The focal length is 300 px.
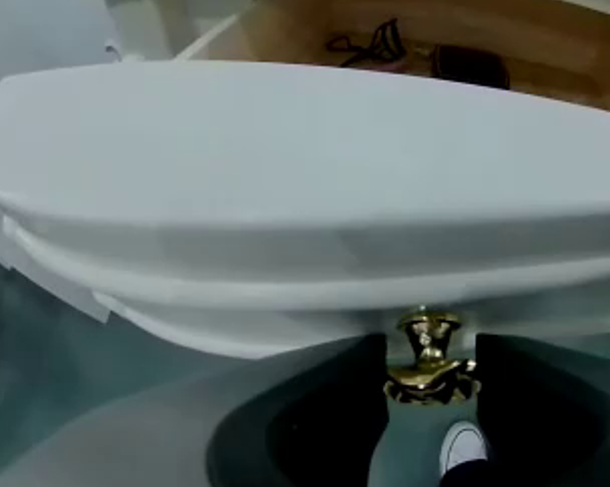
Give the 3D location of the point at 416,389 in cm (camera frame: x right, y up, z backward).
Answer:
(3.1, -4.7, -8.8)

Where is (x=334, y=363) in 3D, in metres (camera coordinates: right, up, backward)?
(0.006, -0.031, -0.078)

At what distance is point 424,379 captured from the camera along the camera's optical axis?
86 mm

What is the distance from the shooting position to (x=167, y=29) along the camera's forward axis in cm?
19.2

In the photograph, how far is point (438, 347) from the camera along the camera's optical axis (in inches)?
3.29

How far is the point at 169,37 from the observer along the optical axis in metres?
0.199

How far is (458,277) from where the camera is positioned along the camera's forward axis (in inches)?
2.92

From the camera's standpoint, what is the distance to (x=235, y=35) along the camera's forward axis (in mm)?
162

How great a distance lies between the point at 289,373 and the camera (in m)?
0.075

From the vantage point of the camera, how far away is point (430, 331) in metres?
0.084
